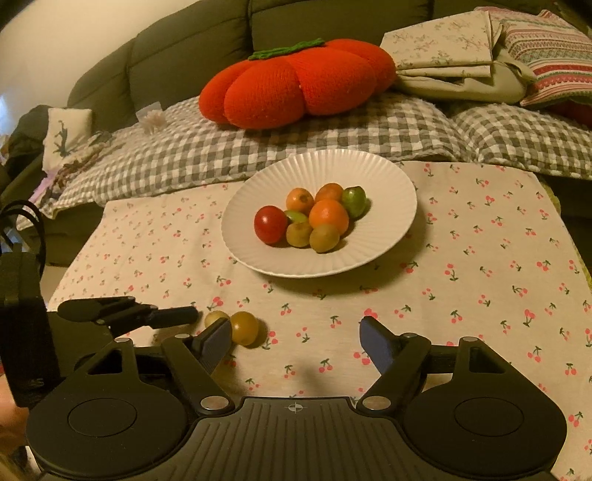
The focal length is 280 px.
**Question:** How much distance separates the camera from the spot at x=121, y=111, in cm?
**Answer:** 90.5 cm

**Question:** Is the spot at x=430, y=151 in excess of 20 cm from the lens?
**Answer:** yep

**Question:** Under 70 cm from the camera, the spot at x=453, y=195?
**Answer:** yep

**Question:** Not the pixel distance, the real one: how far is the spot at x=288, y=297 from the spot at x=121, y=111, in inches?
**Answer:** 47.3 in

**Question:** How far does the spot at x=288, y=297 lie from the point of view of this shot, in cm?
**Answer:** 26.1 cm

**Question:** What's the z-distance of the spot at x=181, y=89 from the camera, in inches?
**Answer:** 32.2 in

